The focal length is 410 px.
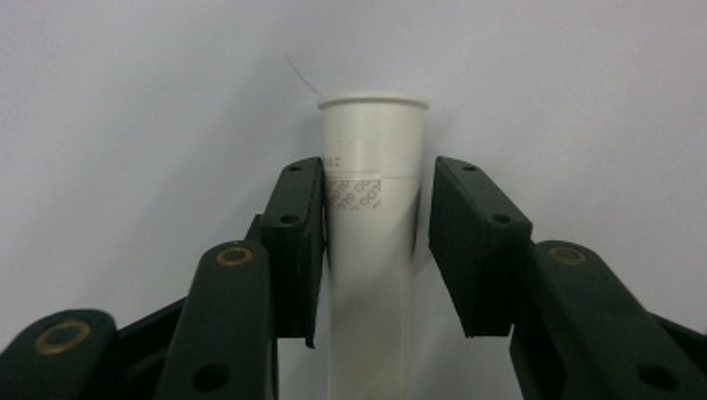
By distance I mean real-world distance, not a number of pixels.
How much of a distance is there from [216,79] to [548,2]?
95mm

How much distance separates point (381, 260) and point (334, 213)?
15mm

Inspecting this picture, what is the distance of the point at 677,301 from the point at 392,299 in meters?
0.083

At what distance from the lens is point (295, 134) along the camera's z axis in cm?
11.8

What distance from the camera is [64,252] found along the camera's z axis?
0.404 feet

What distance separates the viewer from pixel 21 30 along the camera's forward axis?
0.123m

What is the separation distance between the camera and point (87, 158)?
0.122m

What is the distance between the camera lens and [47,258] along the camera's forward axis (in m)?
0.124

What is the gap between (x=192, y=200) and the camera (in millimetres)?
120

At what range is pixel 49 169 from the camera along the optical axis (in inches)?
4.85

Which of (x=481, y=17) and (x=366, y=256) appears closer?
(x=366, y=256)

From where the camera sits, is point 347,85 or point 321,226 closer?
point 321,226

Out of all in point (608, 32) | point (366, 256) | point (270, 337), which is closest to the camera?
point (270, 337)

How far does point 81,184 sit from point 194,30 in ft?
0.189

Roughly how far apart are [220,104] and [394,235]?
6.6 centimetres

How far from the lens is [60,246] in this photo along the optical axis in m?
0.123

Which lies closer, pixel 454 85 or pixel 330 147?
pixel 330 147

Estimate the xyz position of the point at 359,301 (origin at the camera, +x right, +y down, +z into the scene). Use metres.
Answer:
(0.001, 0.023, 0.092)

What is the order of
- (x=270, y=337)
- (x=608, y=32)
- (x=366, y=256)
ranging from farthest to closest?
(x=608, y=32) > (x=366, y=256) > (x=270, y=337)

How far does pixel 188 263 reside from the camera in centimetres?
12.1

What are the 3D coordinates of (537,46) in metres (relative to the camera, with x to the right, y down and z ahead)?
(0.050, -0.042, 0.113)

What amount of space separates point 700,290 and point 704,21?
7.2 cm

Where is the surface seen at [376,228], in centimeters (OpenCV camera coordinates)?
(0.5, 0.6, 9.0)
